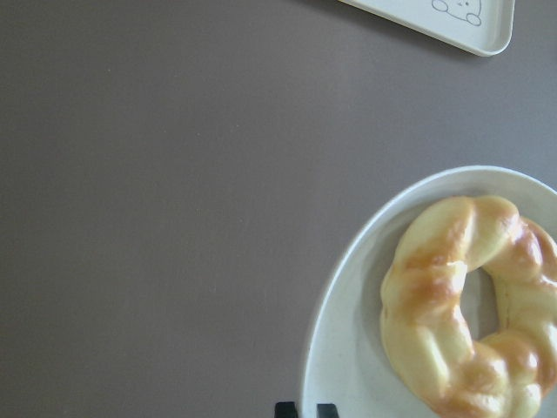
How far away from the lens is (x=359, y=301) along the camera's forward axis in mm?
185

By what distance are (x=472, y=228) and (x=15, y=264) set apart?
11.30 inches

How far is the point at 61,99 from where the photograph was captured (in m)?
0.297

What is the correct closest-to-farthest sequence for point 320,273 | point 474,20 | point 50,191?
point 50,191 → point 320,273 → point 474,20

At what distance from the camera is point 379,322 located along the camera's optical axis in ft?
0.606

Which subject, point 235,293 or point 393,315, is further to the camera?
point 235,293

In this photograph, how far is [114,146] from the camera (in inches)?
11.99

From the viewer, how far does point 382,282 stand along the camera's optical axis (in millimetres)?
185

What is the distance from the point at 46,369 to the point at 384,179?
1.000 ft

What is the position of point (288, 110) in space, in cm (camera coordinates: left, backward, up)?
(-0.8, -34.8, 8.7)

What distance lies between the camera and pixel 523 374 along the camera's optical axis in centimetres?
17.7

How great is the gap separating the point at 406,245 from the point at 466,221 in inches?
1.10

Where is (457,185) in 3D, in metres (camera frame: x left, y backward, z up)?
(-0.087, -0.197, 0.013)

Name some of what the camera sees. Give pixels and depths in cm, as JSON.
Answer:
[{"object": "donut", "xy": [471, 306], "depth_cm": 20.0}]

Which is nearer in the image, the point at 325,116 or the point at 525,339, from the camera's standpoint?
the point at 525,339

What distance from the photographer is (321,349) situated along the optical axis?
0.580ft

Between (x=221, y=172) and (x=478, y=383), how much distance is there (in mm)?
229

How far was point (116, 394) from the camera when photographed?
28.9 cm
